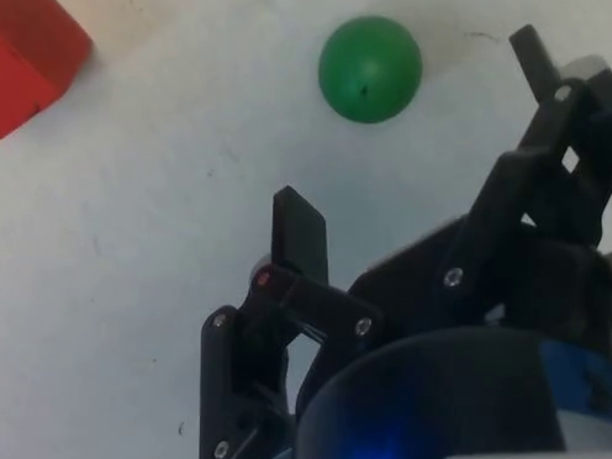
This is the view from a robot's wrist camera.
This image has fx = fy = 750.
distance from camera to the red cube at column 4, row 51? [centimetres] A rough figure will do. 28 centimetres
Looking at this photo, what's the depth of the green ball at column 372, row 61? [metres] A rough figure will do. 0.30 metres
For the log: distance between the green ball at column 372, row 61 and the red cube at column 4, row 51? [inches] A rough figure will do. 5 inches
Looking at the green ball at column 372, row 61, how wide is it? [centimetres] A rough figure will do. 4 centimetres
